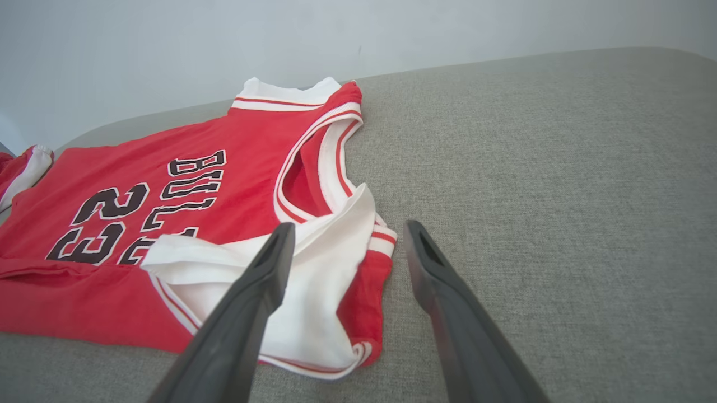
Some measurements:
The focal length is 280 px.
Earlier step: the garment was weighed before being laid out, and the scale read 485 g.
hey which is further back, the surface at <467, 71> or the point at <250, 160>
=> the surface at <467, 71>
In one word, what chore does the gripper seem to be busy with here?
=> Folding
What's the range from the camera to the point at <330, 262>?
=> 0.139m
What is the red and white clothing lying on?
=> A grey fabric-like surface
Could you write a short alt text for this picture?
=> A robot gripper reaches toward a rumpled piece of sportswear on a grey surface.
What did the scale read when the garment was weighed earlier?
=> The scale read 485 g.
